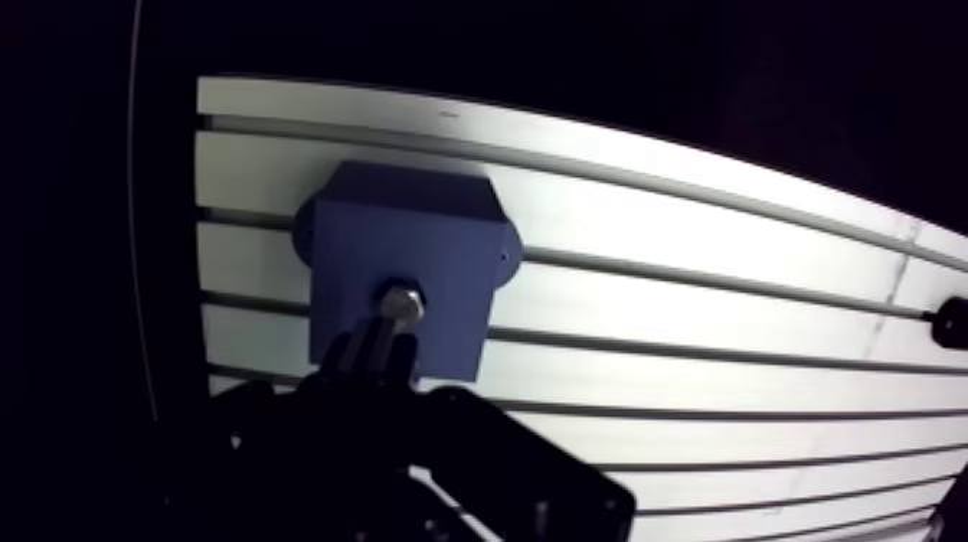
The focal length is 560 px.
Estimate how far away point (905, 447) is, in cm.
41.4
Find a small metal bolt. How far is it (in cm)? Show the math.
Pixel: (408, 297)
Edge pixels: (389, 292), (416, 322)
Size in the image = √((416 − 389)² + (322 − 292)²) = 40 px
True size ≈ 1.6 cm
Depth = focal length × true size ÷ size in the image = 560 × 1.6 ÷ 40 = 22.4 cm
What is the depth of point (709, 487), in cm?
39.2
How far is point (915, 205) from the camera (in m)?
0.30
